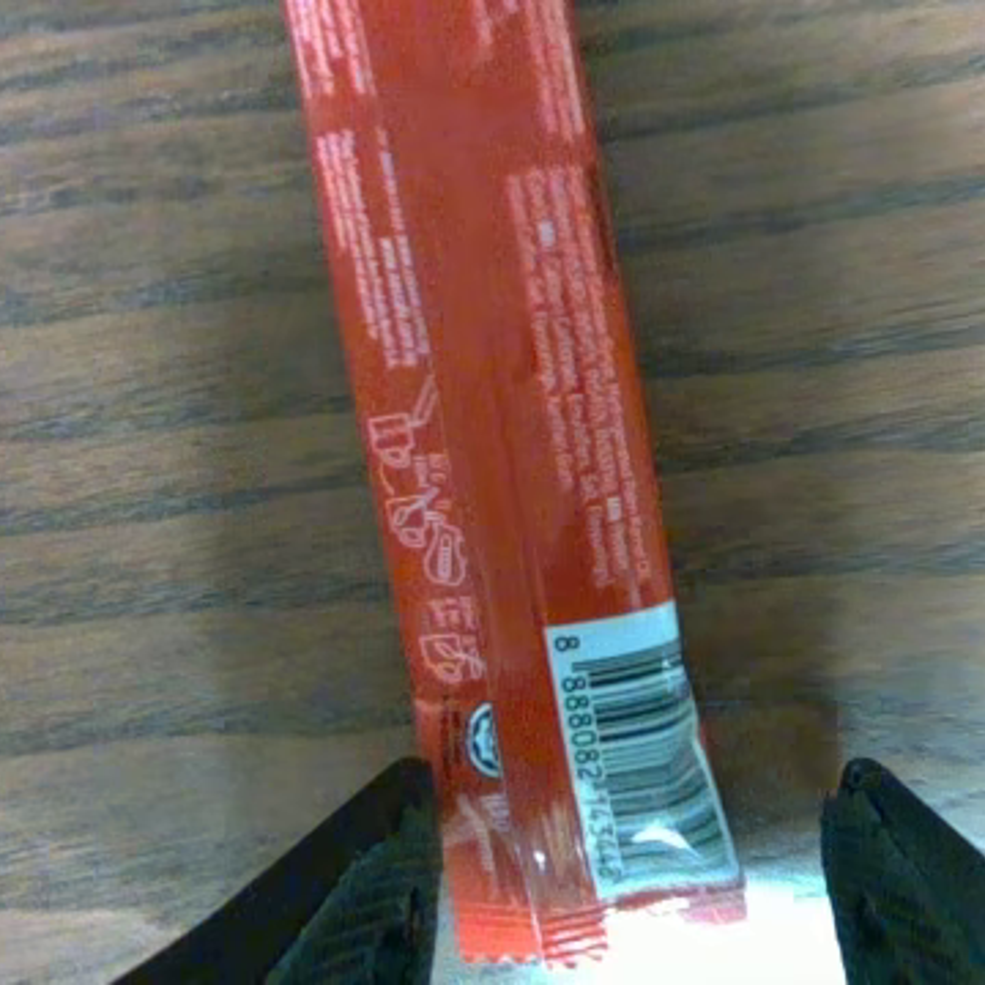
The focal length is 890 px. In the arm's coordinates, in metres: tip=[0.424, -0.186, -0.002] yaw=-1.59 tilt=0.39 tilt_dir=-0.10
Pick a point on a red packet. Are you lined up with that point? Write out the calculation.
Red packet: pixel (444, 91)
Going straight down, the gripper lands at: (618, 807)
Offset right in the image ≈ -0.016 m
Offset up in the image ≈ 0.071 m
Image right, in the arm's axes = (cos(yaw), sin(yaw)) = (cos(-1.59), sin(-1.59)) = (-0.019, -1.000)
Image up, in the arm's axes = (-sin(yaw), cos(yaw)) = (1.000, -0.019)
Move = offset right × image right + offset up × image up = -0.016 × (-0.019, -1.000) + 0.071 × (1.000, -0.019) = (0.071, 0.015) m
New position = tip + move = (0.424, -0.186) + (0.071, 0.015) = (0.495, -0.171) m
Length of the move = √(0.071² + 0.015²) = 0.073 m
Lined up (within 0.02 m)? 0.073 ≥ 0.02, so no
